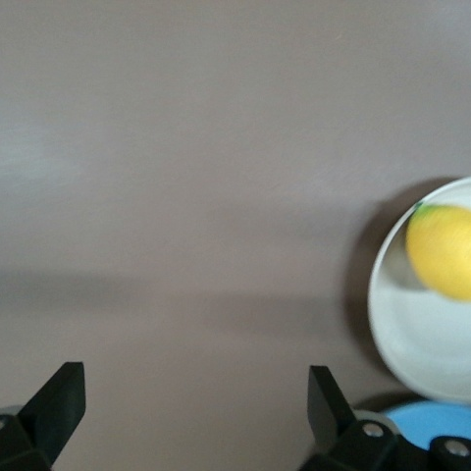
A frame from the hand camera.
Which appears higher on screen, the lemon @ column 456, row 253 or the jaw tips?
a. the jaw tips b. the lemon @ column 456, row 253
b
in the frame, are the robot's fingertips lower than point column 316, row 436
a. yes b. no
b
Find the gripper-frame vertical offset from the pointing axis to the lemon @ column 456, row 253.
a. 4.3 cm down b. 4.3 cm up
b
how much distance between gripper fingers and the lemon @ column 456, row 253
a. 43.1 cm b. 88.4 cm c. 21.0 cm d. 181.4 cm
c
